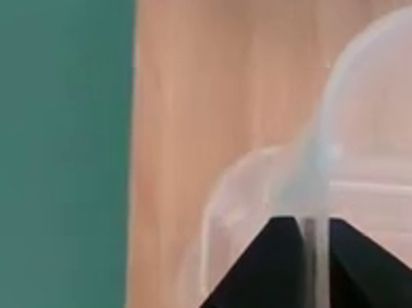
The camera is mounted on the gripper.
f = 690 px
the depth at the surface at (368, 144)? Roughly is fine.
Its depth is about 16 centimeters.

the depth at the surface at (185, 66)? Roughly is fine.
Its depth is about 27 centimeters.

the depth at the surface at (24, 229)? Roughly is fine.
Its depth is about 39 centimeters.

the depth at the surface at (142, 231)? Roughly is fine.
Its depth is about 25 centimeters.

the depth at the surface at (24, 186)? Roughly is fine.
Its depth is about 39 centimeters.

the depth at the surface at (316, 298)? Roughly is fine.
Its depth is about 9 centimeters.

